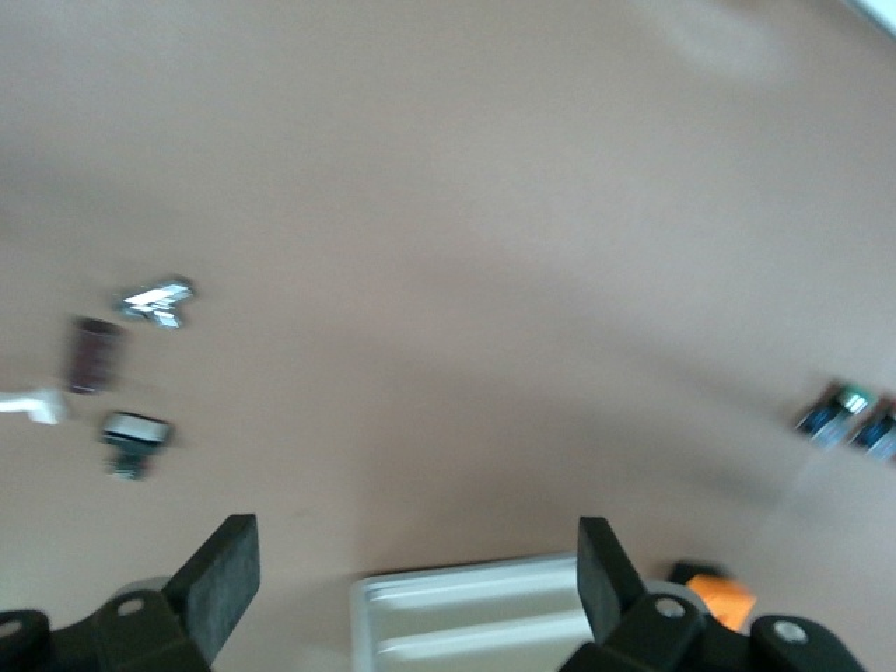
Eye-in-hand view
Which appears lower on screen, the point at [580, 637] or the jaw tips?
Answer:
the point at [580, 637]
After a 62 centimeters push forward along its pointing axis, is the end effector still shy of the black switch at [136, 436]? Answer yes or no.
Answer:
no
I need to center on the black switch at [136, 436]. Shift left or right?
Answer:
left
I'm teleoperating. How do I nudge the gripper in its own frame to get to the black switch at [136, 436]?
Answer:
left by 27.4 centimeters, down by 5.0 centimeters and forward by 31.6 centimeters
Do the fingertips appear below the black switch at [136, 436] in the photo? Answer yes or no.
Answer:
yes
